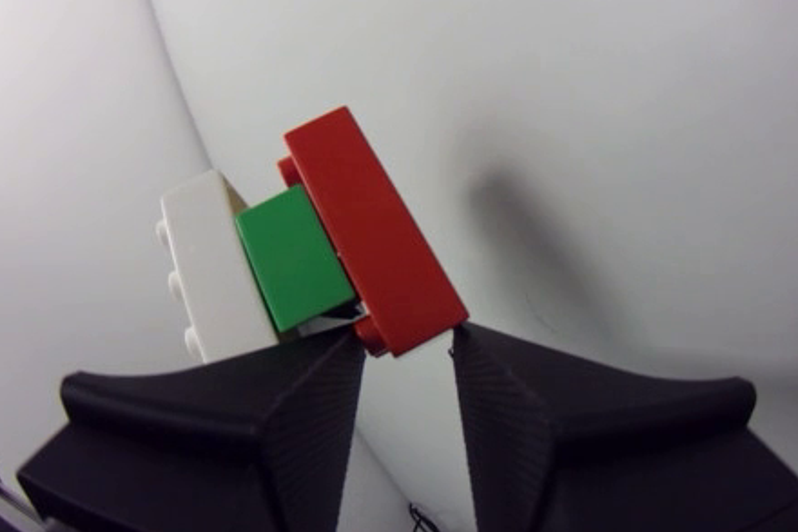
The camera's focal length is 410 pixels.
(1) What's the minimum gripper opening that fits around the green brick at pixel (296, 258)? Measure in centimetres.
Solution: 2.1 cm
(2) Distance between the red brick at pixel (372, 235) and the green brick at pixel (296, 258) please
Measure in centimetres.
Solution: 1.9 cm
